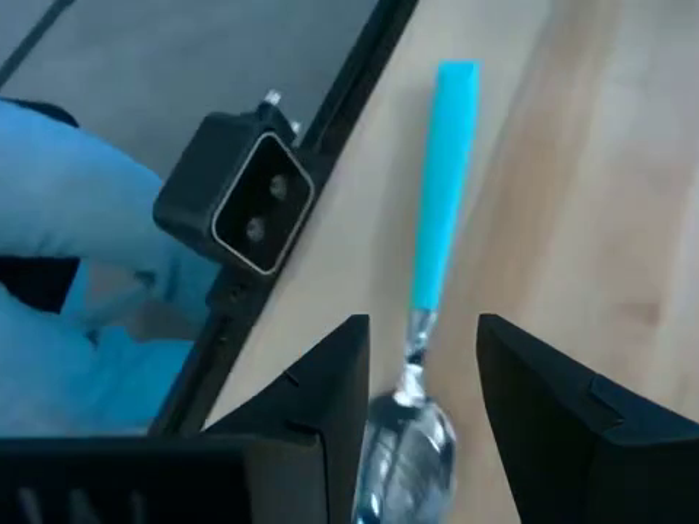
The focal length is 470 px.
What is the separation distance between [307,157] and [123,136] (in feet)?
4.61

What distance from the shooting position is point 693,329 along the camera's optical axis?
0.503 ft

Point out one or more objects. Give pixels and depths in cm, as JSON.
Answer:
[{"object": "silver bowl", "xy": [407, 435], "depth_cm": 15.7}, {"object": "light-blue handle", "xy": [444, 173], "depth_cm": 18.9}]

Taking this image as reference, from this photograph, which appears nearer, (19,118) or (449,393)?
(449,393)

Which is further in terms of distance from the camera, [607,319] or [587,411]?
[607,319]

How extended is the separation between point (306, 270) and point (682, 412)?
144mm

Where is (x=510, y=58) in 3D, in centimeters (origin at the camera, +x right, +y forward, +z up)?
(7.4, 21.0, 9.3)

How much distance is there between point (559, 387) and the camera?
0.227ft

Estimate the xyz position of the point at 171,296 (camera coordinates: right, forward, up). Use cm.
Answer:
(-24.9, 69.2, -4.8)

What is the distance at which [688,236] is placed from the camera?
16.4 centimetres

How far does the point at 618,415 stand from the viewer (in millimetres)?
61

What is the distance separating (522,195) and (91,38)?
1.85m

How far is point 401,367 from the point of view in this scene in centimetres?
17.5

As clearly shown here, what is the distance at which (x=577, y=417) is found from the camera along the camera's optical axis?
6.3 centimetres

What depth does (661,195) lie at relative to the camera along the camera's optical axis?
0.564 feet

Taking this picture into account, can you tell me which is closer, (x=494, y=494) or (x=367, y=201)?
(x=494, y=494)

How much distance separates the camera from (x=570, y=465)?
0.07 metres

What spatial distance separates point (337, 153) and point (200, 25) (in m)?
1.55
